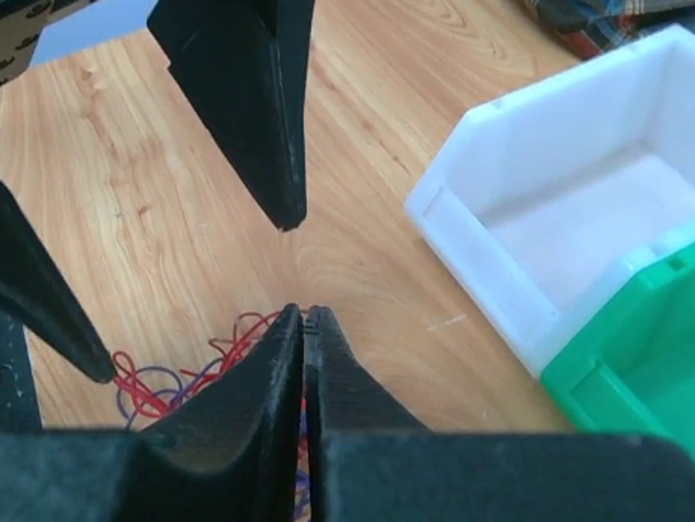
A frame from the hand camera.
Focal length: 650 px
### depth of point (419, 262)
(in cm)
37.5 centimeters

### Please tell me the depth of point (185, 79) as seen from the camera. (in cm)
19.7 centimeters

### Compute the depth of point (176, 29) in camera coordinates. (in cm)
18.6 centimeters

